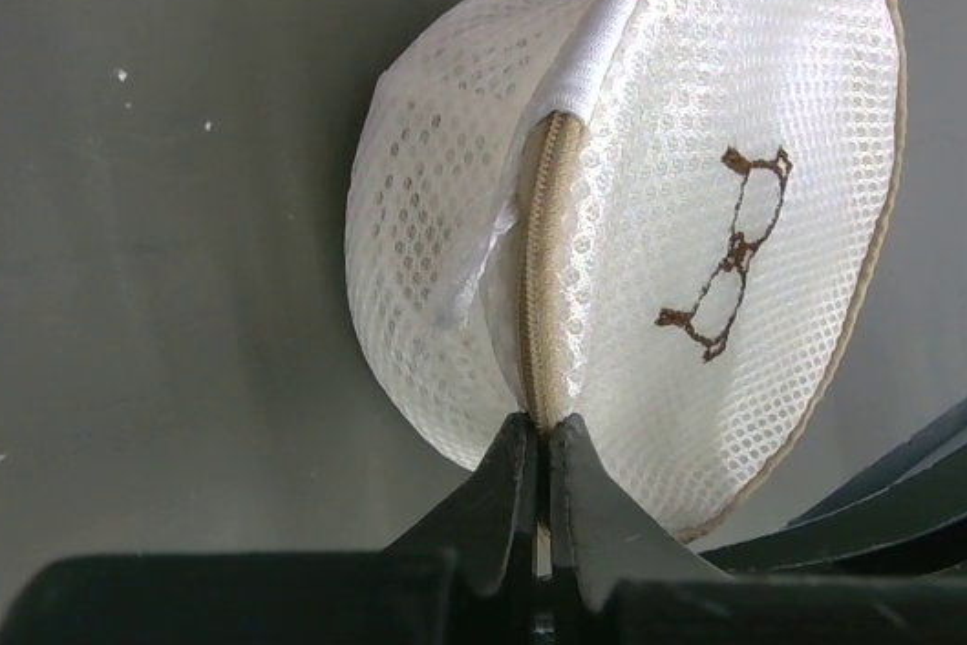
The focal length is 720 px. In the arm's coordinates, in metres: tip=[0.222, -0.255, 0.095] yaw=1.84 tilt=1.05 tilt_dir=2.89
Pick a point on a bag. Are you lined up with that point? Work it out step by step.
Bag: pixel (626, 183)
Where the gripper would land if it went straight down: (453, 415)
Offset right in the picture ≈ 0.008 m
Offset up in the picture ≈ 0.050 m
Picture right, in the arm's axes = (cos(yaw), sin(yaw)) = (cos(1.84), sin(1.84)) = (-0.266, 0.964)
Picture up, in the arm's axes = (-sin(yaw), cos(yaw)) = (-0.964, -0.266)
Move = offset right × picture right + offset up × picture up = 0.008 × (-0.266, 0.964) + 0.050 × (-0.964, -0.266) = (-0.050, -0.006) m
New position = tip + move = (0.222, -0.255) + (-0.050, -0.006) = (0.172, -0.261) m
Distance to move = √((-0.050)² + (-0.006)²) = 0.050 m
Lined up (within 0.02 m)? 0.050 ≥ 0.02, so no
